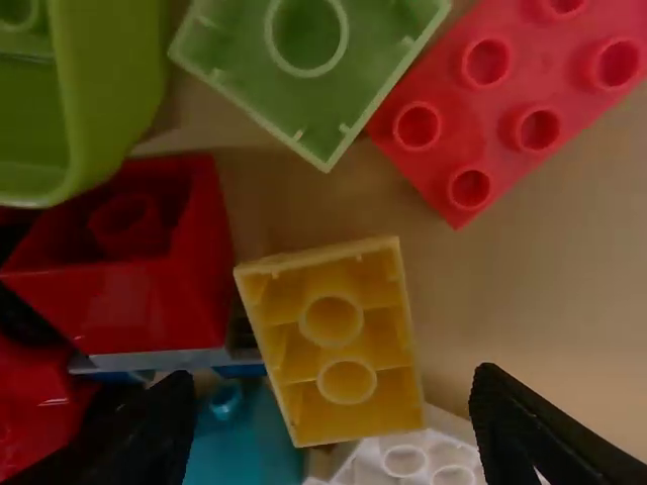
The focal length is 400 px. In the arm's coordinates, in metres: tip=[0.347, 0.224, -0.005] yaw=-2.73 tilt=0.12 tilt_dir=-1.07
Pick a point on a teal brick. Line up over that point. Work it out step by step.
Teal brick: pixel (244, 435)
Spot straight below the gripper: (334, 389)
Error right in the image ≈ -0.024 m
Error up in the image ≈ -0.017 m
Image right, in the arm's axes = (cos(yaw), sin(yaw)) = (cos(-2.73), sin(-2.73)) = (-0.916, -0.400)
Image up, in the arm's axes = (-sin(yaw), cos(yaw)) = (0.400, -0.916)
Move = error right × image right + error up × image up = -0.024 × (-0.916, -0.400) + (-0.017) × (0.400, -0.916) = (0.015, 0.025) m
Goal = tip + move = (0.347, 0.224) + (0.015, 0.025) = (0.362, 0.249) m
Distance to move = √(0.015² + 0.025²) = 0.029 m
Lined up before moving (within 0.02 m)? 0.029 ≥ 0.02, so no
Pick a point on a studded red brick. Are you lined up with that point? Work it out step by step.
Studded red brick: pixel (516, 91)
Spot straight below the gripper: (334, 389)
Error right in the image ≈ 0.035 m
Error up in the image ≈ 0.067 m
Image right, in the arm's axes = (cos(yaw), sin(yaw)) = (cos(-2.73), sin(-2.73)) = (-0.916, -0.400)
Image up, in the arm's axes = (-sin(yaw), cos(yaw)) = (0.400, -0.916)
Move = error right × image right + error up × image up = 0.035 × (-0.916, -0.400) + 0.067 × (0.400, -0.916) = (-0.005, -0.075) m
Goal = tip + move = (0.347, 0.224) + (-0.005, -0.075) = (0.342, 0.149) m
Distance to move = √((-0.005)² + (-0.075)²) = 0.075 m
Lined up (within 0.02 m)? 0.075 ≥ 0.02, so no
